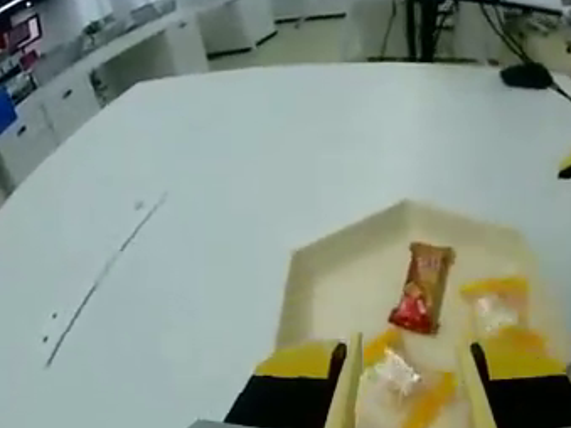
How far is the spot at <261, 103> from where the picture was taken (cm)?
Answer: 63.2 cm or so.
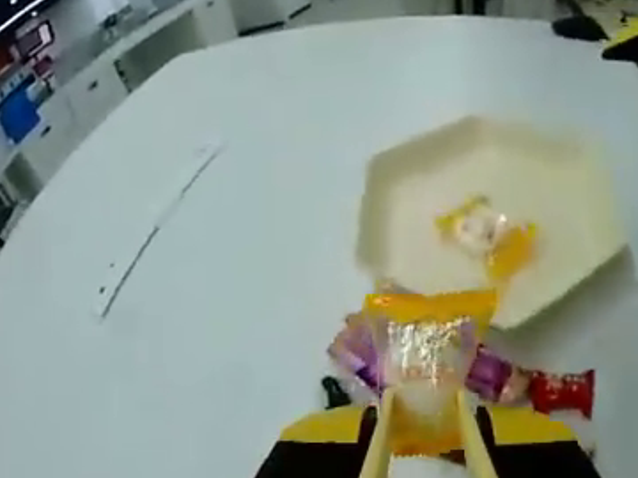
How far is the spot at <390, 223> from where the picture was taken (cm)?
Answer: 30.5 cm or so.
